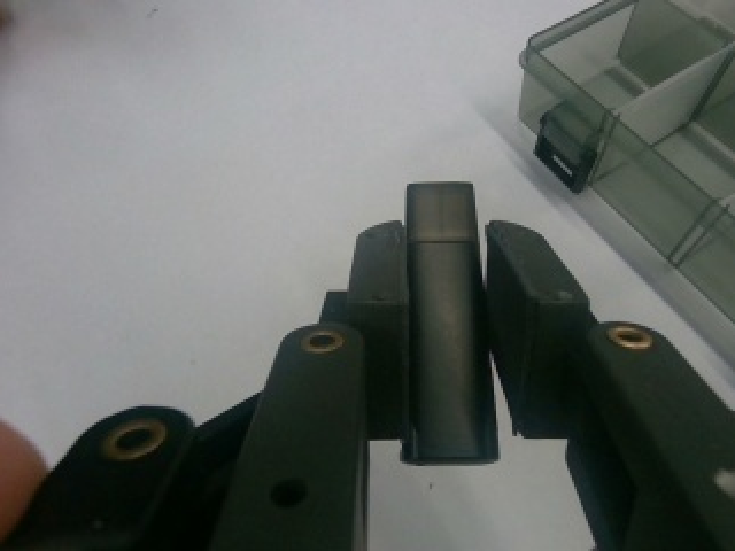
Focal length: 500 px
Distance from camera: which is greater, the point at (x=304, y=88) or the point at (x=472, y=407)?

the point at (x=304, y=88)

Distance from camera: which is greater, the point at (x=469, y=63) or the point at (x=720, y=520)?

the point at (x=469, y=63)

Distance from camera: which is greater, the point at (x=389, y=35) or the point at (x=17, y=389)?

the point at (x=389, y=35)

What's the range from the camera to the point at (x=136, y=72), in centimeters?

about 27.1 centimetres

From the point at (x=469, y=63), how far is the point at (x=136, y=72), in centimeters?

about 17.3 centimetres

